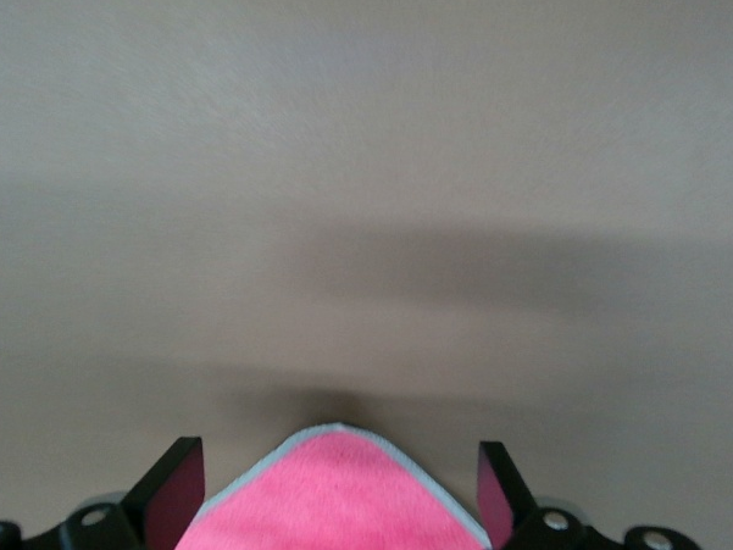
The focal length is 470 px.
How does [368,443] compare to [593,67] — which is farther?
[368,443]

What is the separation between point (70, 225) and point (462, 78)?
17.3 cm

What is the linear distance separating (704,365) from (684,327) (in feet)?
0.067

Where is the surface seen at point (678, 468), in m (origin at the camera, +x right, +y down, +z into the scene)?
(0.145, 0.090, 0.212)

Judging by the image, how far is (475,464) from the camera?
0.216m

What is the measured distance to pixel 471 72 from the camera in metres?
0.182

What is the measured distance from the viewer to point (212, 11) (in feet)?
0.596

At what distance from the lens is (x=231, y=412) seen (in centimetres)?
21.6

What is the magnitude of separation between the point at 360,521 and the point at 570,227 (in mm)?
163

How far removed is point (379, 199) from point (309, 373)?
3.26 inches

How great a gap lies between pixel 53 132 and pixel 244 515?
0.614 feet

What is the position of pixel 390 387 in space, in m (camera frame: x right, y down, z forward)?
(0.011, 0.050, 0.211)

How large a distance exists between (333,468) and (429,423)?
49mm

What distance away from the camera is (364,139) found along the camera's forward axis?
189mm

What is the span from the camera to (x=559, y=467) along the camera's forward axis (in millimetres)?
215

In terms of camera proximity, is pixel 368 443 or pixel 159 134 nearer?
pixel 159 134

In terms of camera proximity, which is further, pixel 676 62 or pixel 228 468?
pixel 228 468

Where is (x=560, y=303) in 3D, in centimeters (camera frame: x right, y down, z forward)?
(8.3, 1.2, 20.0)

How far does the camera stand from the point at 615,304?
0.199 metres

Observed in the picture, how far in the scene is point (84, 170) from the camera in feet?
0.641

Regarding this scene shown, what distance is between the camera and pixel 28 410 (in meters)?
0.218
